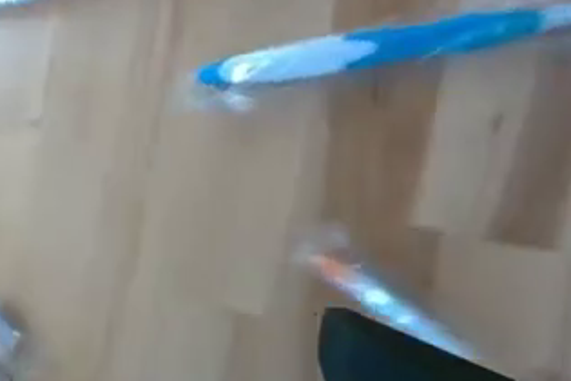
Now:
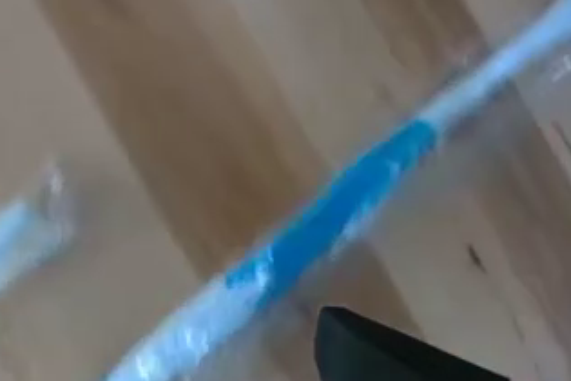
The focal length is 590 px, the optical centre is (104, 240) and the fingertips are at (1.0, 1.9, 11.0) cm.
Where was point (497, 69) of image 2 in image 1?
out of view
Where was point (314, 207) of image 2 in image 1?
[432, 22]
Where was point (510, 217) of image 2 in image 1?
[539, 104]
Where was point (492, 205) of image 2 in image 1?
[535, 90]
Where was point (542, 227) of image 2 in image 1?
[552, 122]
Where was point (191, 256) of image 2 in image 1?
[334, 12]
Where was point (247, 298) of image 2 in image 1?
[346, 58]
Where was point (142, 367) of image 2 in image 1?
[250, 66]
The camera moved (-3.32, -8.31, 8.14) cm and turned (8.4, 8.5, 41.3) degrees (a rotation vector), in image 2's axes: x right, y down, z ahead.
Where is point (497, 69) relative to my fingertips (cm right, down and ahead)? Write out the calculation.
In image 1: out of view, so can't triangulate
Depth by eye ~ 12.6 cm
Right of the camera = (x - centre x) * depth / focal length = (497 - 104) * 12.6 / 590 = 8.4 cm
Down from the camera = (y - centre y) * depth / focal length = (69 - 240) * 12.6 / 590 = -3.7 cm
From the fingertips = (right, down, depth) - fingertips = (8.4, -3.7, 12.6) - (1.0, 1.9, 11.0) = (7.4, -5.6, 1.6) cm
Between the fingers? no
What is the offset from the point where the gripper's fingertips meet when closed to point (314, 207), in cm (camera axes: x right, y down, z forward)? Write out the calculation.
In image 1: (432, 22)
Lens distortion: small
With the camera's turn undone = (432, 22) rotated by (-8.4, -8.5, -41.3) degrees = (148, 2)
Parallax in y = 2 - 207 = -205 px
Pixels from centre = 2 - 240 = -238 px
Depth = (focal length * move down - pixels from centre * move ahead) / parallax = (590 * (-8.31) - (-238) * 8.14) / (-205) = (-4902.9 - (-1937.32)) / (-205) = -2965.58 / (-205) = 14.5 cm
Right of the camera = (x - centre x) * depth / focal length = (314 - 104) * 14.5 / 590 = 5.2 cm
Down from the camera = (y - centre y) * depth / focal length = (207 - 240) * 14.5 / 590 = -0.8 cm
From the fingertips = (right, down, depth) - fingertips = (5.2, -0.8, 14.5) - (1.0, 1.9, 11.0) = (4.2, -2.7, 3.5) cm
Between the fingers? no
